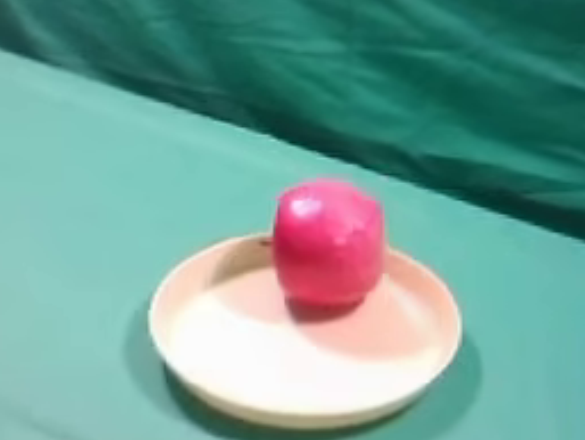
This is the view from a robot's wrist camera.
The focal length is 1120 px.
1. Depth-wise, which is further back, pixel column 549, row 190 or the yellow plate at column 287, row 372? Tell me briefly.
Pixel column 549, row 190, I'd say.
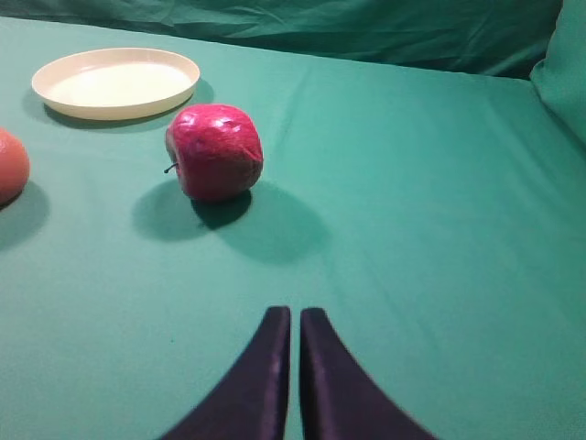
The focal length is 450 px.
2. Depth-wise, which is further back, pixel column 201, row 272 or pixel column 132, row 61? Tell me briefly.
Pixel column 132, row 61, I'd say.
